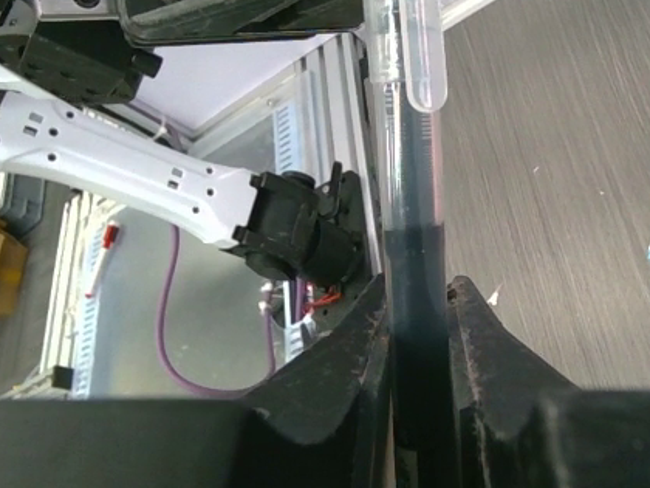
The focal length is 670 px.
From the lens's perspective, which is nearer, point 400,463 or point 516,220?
point 400,463

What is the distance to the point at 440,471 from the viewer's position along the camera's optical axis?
106mm

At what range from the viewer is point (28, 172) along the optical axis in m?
0.520

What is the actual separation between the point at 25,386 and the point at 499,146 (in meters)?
0.721

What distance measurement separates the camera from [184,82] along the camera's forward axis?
90.1 centimetres

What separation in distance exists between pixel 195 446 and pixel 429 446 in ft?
0.247

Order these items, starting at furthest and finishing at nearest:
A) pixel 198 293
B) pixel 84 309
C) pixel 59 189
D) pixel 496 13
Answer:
pixel 59 189
pixel 84 309
pixel 198 293
pixel 496 13

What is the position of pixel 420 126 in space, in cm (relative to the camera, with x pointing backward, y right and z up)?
(-9.8, 1.4, 1.8)

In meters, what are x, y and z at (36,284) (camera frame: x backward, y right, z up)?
(-2.973, -1.160, -0.158)

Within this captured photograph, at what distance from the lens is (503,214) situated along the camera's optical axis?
23.08 inches

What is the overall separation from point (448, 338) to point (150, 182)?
1.530 feet

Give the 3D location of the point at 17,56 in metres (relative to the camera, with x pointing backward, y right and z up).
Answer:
(-0.291, -0.123, 0.077)

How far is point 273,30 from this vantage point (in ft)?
0.497

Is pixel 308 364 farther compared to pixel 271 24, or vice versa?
pixel 271 24

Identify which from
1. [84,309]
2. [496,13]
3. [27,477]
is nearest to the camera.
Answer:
[27,477]

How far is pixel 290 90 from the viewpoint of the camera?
2.837ft

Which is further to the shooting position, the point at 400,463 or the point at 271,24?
the point at 271,24

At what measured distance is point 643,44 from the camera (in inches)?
21.43

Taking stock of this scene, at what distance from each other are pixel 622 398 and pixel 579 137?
57.5 centimetres

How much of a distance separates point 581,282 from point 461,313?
1.451 feet

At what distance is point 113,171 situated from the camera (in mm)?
532

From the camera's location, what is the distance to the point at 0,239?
3.049 metres

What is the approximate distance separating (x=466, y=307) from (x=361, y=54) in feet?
2.441
